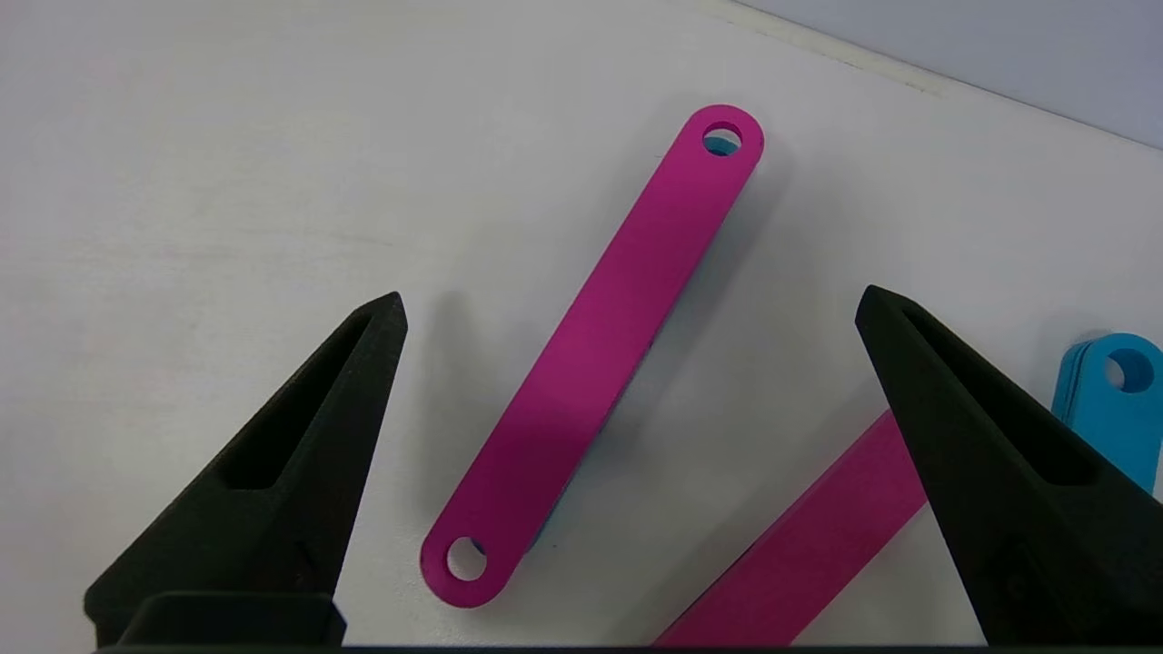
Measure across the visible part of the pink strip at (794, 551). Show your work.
Physical size ≈ 1.9 cm
Opposite edges: (770, 527), (837, 594)
Size in the image = √((837 - 770)² + (594 - 527)²) = 95 px
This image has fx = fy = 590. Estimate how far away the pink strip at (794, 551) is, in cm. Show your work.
Distance = focal length × physical size / size in the image = 590 × 1.9 / 95 = 11.8 cm
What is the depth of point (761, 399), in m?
0.142
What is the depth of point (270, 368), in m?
0.152
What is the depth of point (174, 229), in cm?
16.2
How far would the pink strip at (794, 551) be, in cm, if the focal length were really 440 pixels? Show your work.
Distance = focal length × physical size / size in the image = 440 × 1.9 / 95 = 8.8 cm
